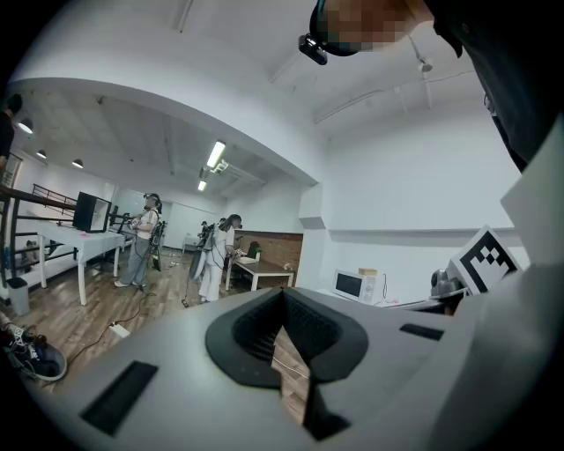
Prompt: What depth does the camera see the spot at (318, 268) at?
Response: 169 centimetres from the camera.

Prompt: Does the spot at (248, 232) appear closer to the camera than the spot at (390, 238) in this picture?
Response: Nope

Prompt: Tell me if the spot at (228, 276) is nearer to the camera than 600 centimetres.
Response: Yep

